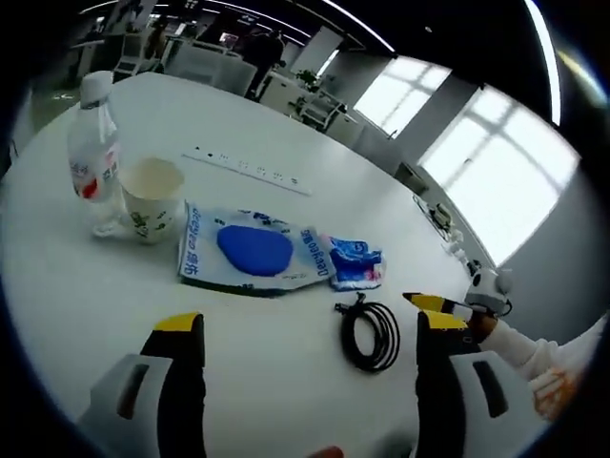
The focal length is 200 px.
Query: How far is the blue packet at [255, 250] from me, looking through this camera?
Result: Approximately 256 millimeters.
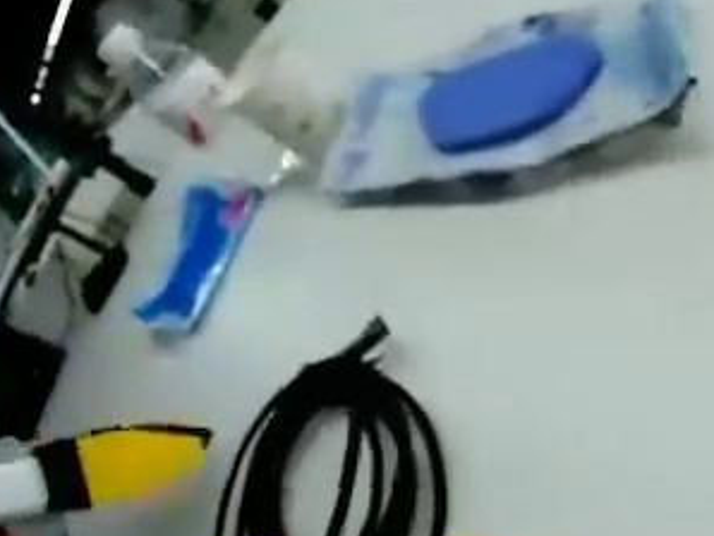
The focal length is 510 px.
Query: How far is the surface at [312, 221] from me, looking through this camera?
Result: Approximately 322 millimeters.
